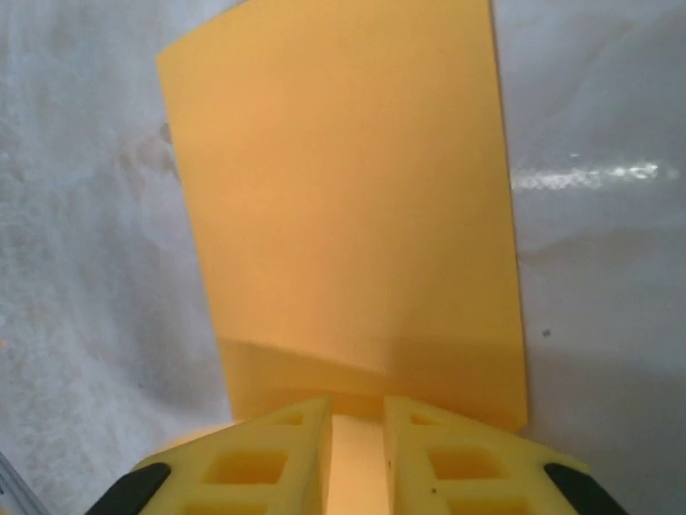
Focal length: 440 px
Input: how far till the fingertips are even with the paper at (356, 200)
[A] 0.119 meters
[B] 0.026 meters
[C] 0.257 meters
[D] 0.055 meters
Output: B
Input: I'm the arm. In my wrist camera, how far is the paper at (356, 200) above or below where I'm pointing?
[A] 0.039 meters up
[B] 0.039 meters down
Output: A
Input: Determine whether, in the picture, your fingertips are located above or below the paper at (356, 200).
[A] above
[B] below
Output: B
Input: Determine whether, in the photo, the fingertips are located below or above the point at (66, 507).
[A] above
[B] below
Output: A
